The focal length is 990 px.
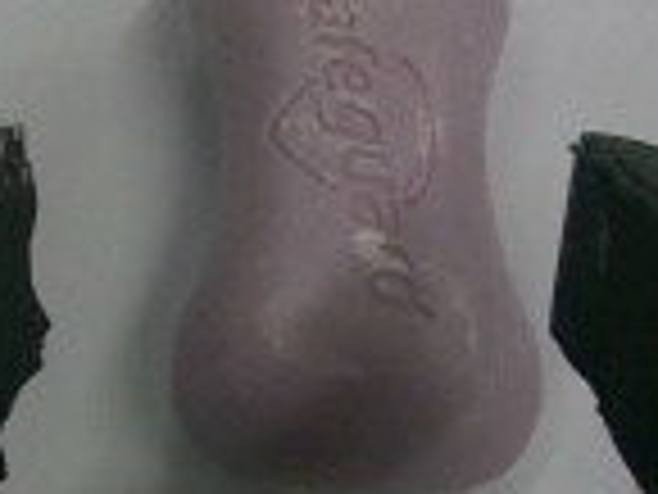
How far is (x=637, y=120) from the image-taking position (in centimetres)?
17.9

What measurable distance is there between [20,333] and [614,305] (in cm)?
5.7

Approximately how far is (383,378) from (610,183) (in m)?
0.046

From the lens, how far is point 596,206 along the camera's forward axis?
0.325ft

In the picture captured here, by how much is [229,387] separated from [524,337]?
0.041m

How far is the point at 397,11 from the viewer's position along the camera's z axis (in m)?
0.146

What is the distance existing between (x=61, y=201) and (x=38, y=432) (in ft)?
0.126

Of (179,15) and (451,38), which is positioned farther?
(179,15)

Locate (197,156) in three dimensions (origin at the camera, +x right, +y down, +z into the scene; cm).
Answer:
(-2.3, -1.6, 16.8)

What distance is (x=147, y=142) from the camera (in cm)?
16.8

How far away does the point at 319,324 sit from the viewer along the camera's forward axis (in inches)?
5.14

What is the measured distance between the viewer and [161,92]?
17.1 centimetres

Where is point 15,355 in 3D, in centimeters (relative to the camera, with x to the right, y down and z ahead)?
(-3.0, 1.0, 9.2)

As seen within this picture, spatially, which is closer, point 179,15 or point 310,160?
point 310,160

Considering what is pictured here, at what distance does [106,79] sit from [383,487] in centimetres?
8.4

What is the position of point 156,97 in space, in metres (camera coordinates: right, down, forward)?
(-0.031, -0.026, 0.171)

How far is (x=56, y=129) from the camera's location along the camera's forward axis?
167 millimetres

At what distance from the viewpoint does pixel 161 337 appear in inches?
6.20

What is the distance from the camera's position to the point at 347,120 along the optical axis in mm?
139

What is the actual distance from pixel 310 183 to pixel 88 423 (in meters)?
0.053
